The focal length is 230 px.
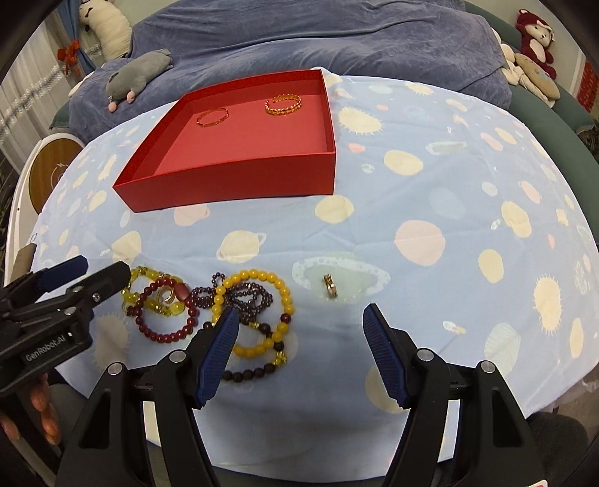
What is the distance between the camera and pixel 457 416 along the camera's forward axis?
10.8 centimetres

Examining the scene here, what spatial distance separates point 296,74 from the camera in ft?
0.946

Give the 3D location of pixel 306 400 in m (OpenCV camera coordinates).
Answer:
(0.003, 0.099, 0.132)

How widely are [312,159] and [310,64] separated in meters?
0.770

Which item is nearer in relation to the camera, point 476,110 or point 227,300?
point 227,300

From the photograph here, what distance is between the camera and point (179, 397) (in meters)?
0.053

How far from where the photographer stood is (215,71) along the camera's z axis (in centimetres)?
66.7

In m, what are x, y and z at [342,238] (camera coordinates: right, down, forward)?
(0.034, -0.011, 0.189)

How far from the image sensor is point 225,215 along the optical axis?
0.211 m

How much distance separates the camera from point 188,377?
0.216ft

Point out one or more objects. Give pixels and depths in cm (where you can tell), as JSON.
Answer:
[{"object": "light blue cloth", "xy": [430, 209], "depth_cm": 19.4}, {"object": "small gold ring", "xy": [330, 286]}]

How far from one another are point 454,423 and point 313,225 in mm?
201

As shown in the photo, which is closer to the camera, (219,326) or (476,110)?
(219,326)

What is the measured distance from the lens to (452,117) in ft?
0.919

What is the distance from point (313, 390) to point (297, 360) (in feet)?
0.078

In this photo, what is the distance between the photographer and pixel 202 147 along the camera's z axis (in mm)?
276

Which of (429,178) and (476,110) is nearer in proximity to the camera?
(429,178)

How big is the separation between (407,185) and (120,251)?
32.1 cm
